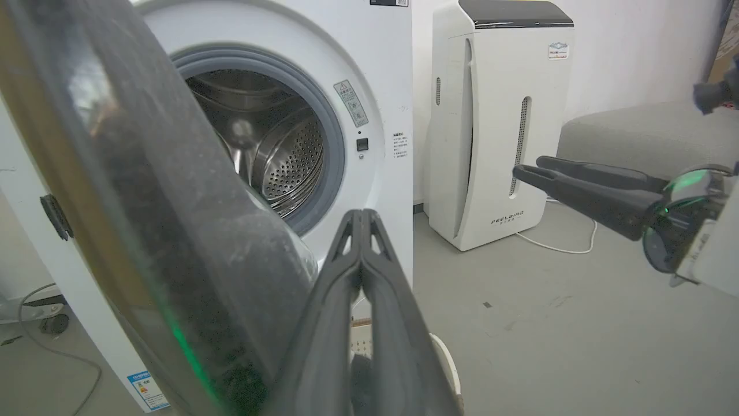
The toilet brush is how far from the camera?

I can't answer that: there isn't a toilet brush in the photo.

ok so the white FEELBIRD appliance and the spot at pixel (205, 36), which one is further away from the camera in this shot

the white FEELBIRD appliance

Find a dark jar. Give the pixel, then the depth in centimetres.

I'd need a view that shows the dark jar, and this one doesn't.

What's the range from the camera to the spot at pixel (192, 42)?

37.0 cm

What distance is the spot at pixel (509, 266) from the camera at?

89.7 cm

